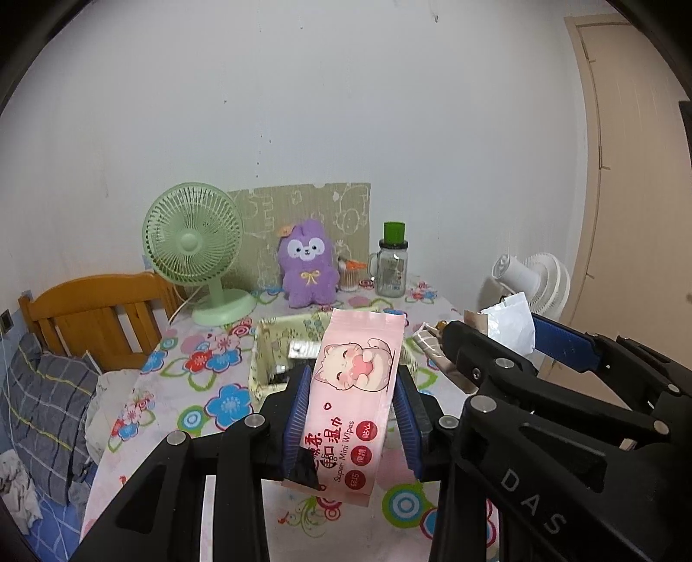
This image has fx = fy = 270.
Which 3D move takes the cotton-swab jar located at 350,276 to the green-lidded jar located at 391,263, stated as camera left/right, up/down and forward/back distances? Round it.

right by 10 cm / up by 3 cm / back by 5 cm

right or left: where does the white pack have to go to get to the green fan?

left

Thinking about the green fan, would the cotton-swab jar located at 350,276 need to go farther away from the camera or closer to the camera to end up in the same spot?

closer

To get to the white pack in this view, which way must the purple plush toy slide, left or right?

right

